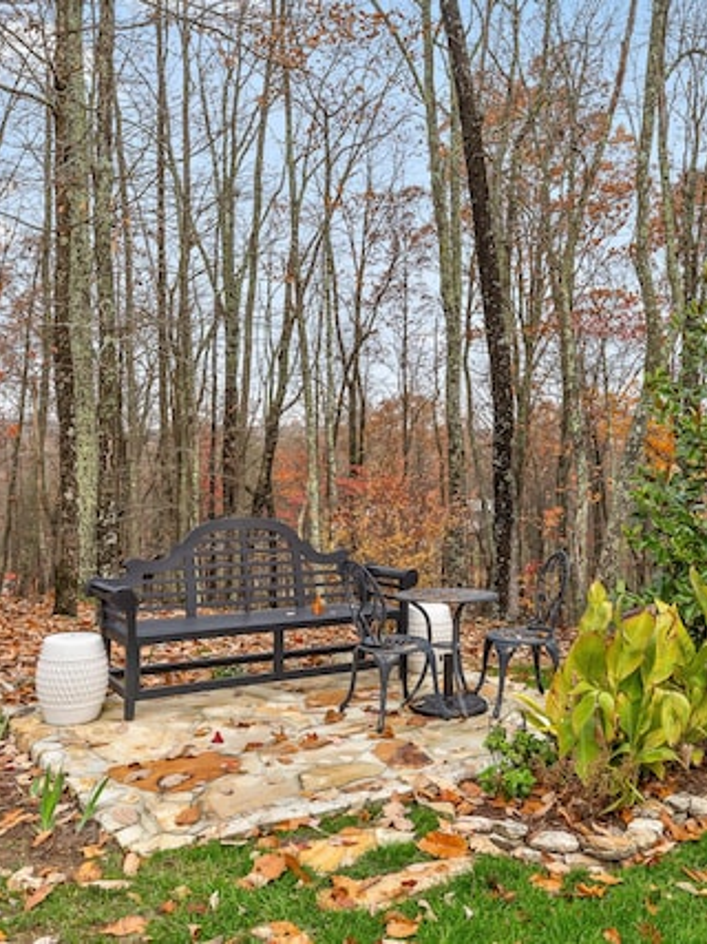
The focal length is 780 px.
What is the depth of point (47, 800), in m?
2.99
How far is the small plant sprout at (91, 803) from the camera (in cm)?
294.7
